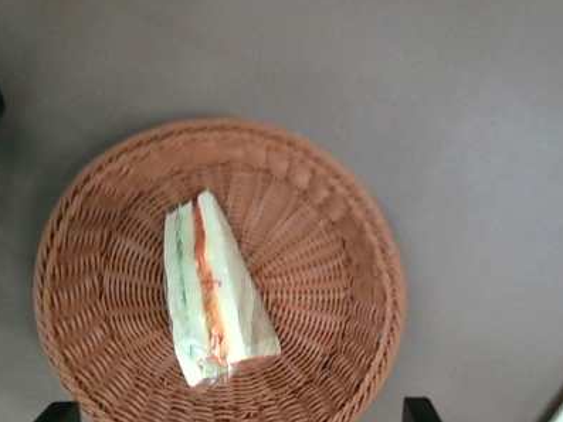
Question: What's the depth to the basket @ 111,347, in inches?
Answer: 19.2 inches

Question: In this picture, how far from the camera is the spot at pixel 533,105, in inches?
Answer: 17.9 inches

Question: What's the depth of the spot at pixel 220,206 in this frame, in inches?
Answer: 18.2 inches

Question: In this picture, how far from the camera is the spot at pixel 246,46, in inches?
Answer: 18.1 inches

Question: Checking: how far is the spot at pixel 131,400 from my camera right now, in inches?
Answer: 18.8 inches

